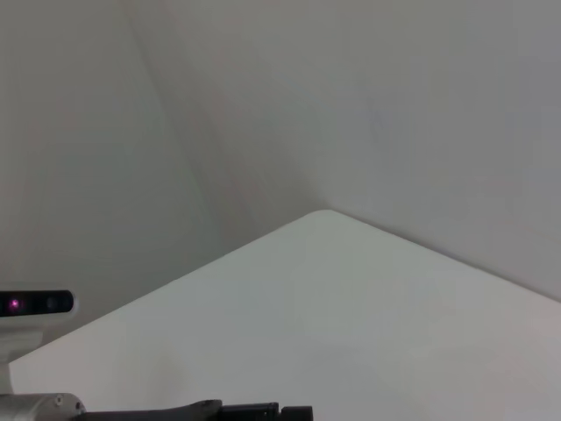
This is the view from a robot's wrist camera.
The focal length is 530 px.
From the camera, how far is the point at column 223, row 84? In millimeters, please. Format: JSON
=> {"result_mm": 924}
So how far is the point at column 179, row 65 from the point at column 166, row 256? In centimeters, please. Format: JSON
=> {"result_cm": 48.9}
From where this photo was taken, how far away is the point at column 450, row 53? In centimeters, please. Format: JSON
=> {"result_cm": 43.9}
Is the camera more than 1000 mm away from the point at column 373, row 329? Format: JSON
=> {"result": false}
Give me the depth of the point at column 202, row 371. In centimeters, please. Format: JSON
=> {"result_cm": 53.7}
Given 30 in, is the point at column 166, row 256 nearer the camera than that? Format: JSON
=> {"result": false}
